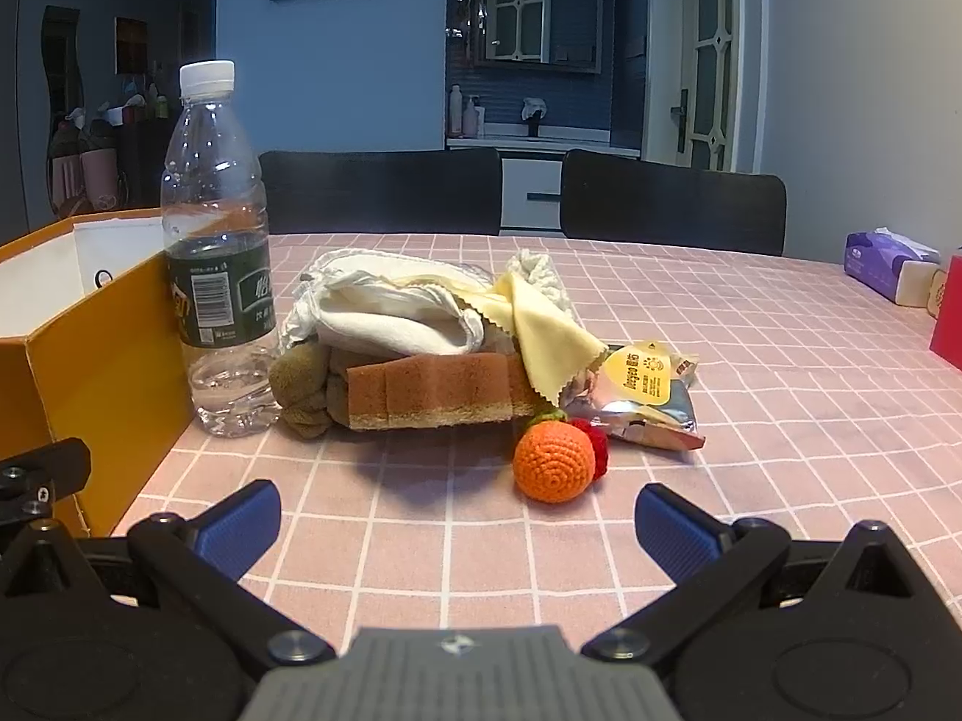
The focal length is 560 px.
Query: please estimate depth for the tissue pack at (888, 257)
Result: around 25 inches
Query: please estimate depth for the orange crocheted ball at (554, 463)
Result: around 10 inches
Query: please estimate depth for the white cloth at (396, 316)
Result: around 12 inches
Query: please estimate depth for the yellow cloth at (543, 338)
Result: around 11 inches
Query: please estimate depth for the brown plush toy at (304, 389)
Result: around 12 inches
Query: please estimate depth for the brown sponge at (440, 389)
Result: around 10 inches
